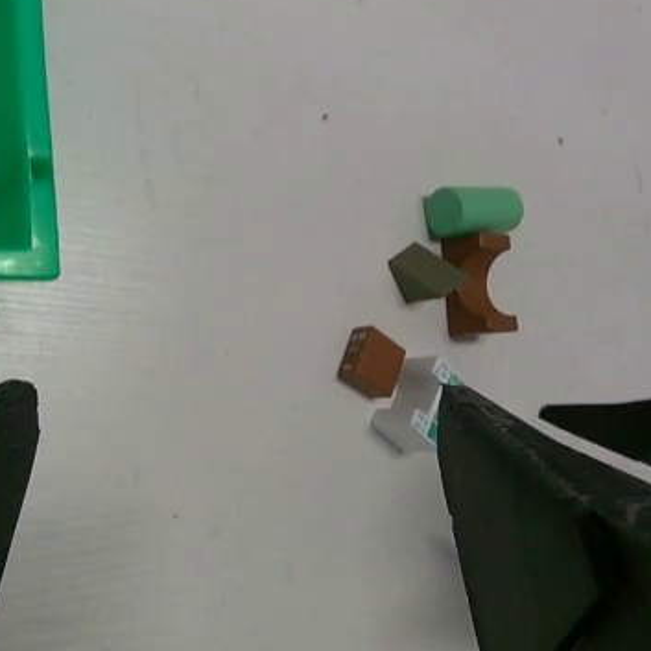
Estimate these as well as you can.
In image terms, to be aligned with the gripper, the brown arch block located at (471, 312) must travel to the left.
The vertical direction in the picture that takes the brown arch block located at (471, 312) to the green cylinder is up.
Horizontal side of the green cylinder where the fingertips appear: left
